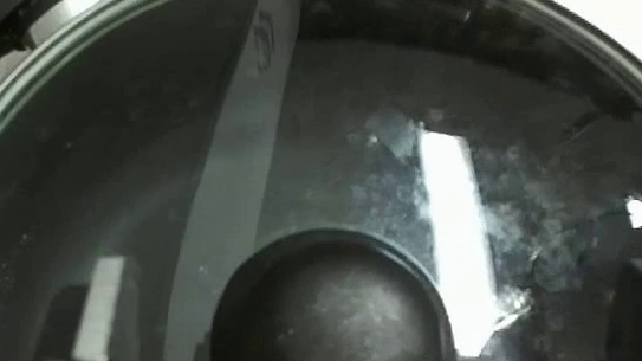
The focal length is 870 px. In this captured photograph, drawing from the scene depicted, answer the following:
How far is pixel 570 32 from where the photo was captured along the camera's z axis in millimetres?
270

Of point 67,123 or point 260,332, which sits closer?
point 260,332

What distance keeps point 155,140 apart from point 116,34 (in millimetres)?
39

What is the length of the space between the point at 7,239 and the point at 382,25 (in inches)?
5.52

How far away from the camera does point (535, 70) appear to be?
27.6cm

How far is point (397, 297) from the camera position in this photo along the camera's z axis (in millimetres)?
218

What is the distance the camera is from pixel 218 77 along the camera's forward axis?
0.287 meters

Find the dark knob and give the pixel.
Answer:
[331, 343]

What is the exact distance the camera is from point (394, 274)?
0.727ft

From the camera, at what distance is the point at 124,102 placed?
11.14 inches

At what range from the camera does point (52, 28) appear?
275 millimetres

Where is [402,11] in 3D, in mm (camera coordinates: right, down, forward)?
(25, -53, 279)

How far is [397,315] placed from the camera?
21.7 centimetres

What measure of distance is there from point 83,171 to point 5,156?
0.092 feet

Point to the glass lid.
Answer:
(349, 161)

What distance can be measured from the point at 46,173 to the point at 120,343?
16.7 cm

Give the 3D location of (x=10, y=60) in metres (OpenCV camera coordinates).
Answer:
(-0.137, -0.053, 0.371)

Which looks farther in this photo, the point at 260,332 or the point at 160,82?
the point at 160,82
